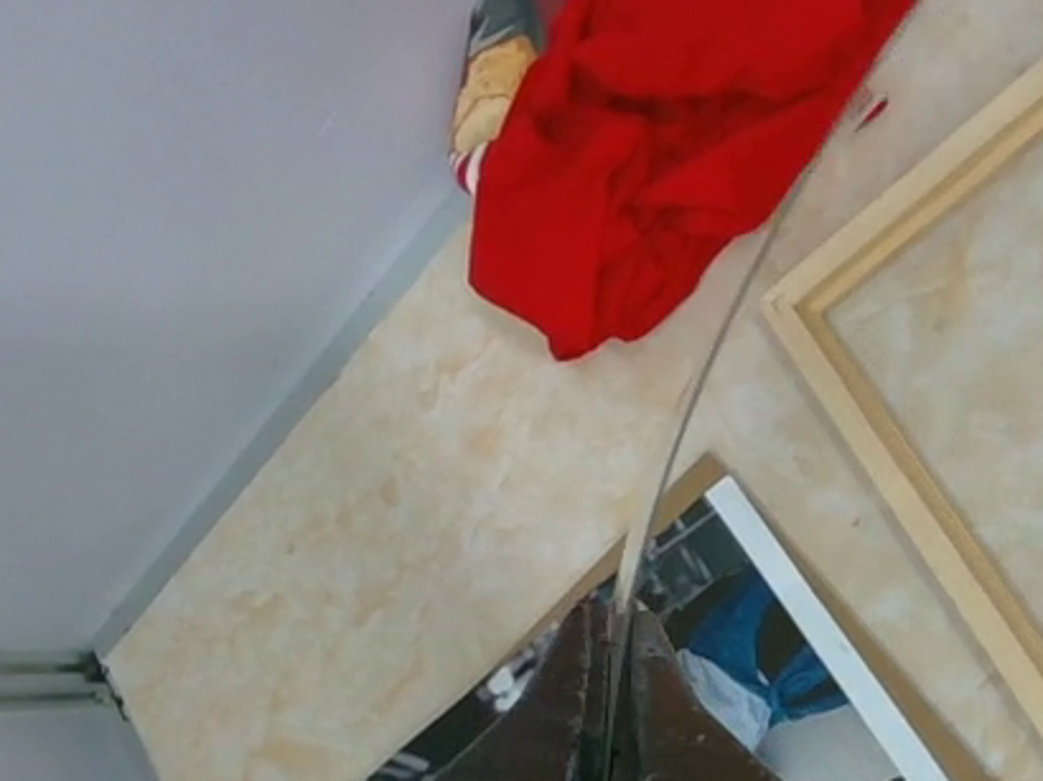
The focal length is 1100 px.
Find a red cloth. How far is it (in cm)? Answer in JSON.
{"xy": [721, 24], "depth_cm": 51.4}
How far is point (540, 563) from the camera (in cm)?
60.5
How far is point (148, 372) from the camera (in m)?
0.66
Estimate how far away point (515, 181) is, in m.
0.55
